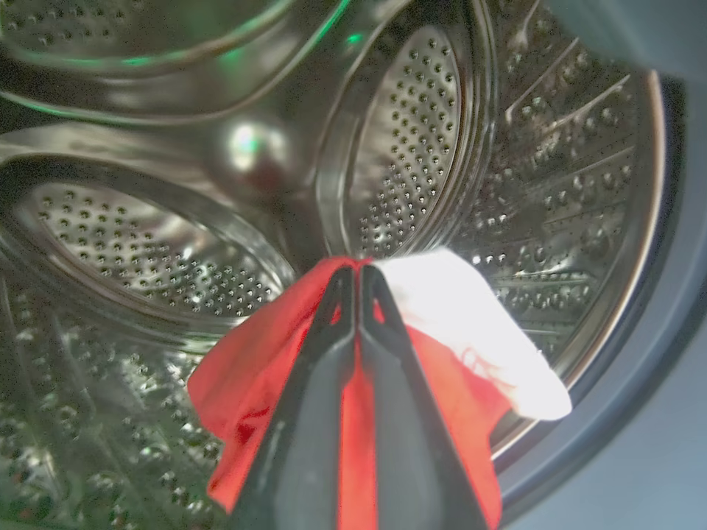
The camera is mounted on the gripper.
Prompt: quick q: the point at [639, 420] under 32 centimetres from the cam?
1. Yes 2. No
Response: 1

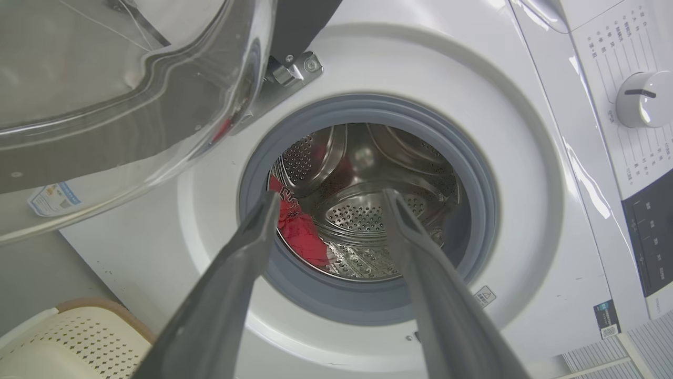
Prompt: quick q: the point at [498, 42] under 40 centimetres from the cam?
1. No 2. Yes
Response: 2

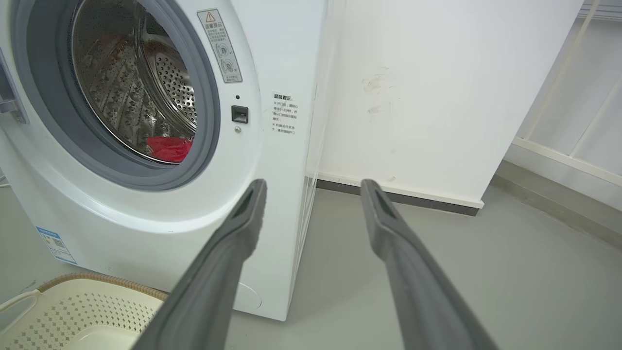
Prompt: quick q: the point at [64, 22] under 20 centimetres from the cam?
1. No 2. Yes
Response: 1

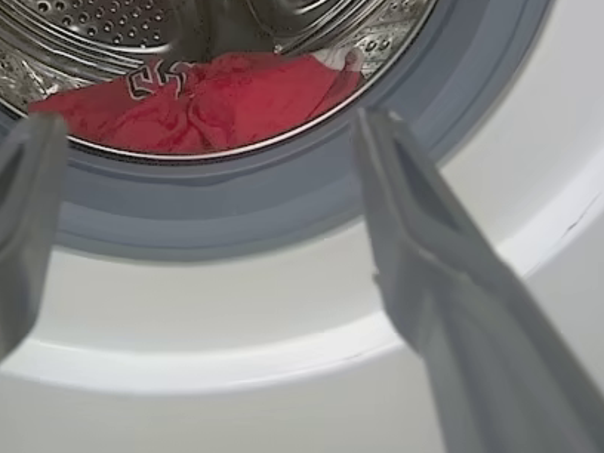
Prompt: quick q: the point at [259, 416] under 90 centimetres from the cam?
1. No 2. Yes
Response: 2

